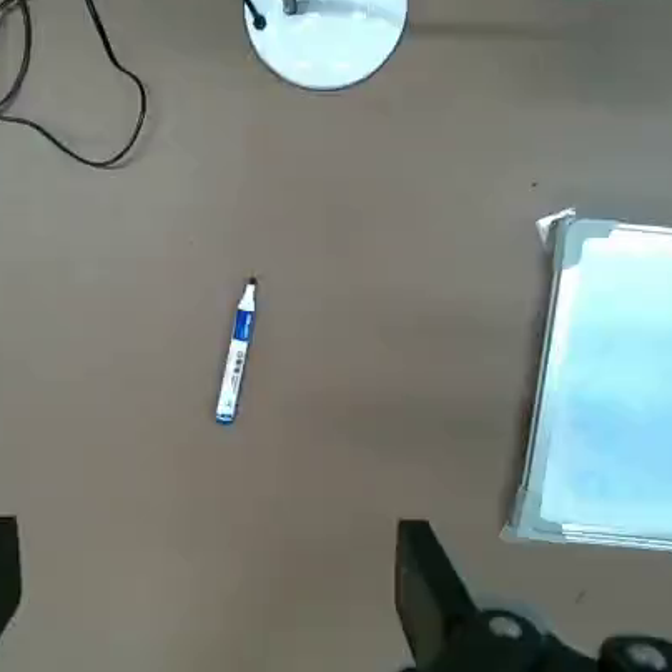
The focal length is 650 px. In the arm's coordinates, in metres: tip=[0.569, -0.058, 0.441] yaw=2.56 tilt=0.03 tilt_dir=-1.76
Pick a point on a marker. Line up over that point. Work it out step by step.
Marker: at (235, 351)
Going straight down, the gripper lands at: (251, 330)
Gap right in the image ≈ -0.014 m
Gap up in the image ≈ -0.019 m
Image right, in the arm's axes = (cos(yaw), sin(yaw)) = (cos(2.56), sin(2.56)) = (-0.836, 0.549)
Image up, in the arm's axes = (-sin(yaw), cos(yaw)) = (-0.549, -0.836)
Move = gap right × image right + gap up × image up = -0.014 × (-0.836, 0.549) + (-0.019) × (-0.549, -0.836) = (0.022, 0.008) m
Goal = tip + move = (0.569, -0.058) + (0.022, 0.008) = (0.591, -0.050) m
Distance to move = √(0.022² + 0.008²) = 0.023 m
Already lined up (within 0.02 m)? 0.023 ≥ 0.02, so no
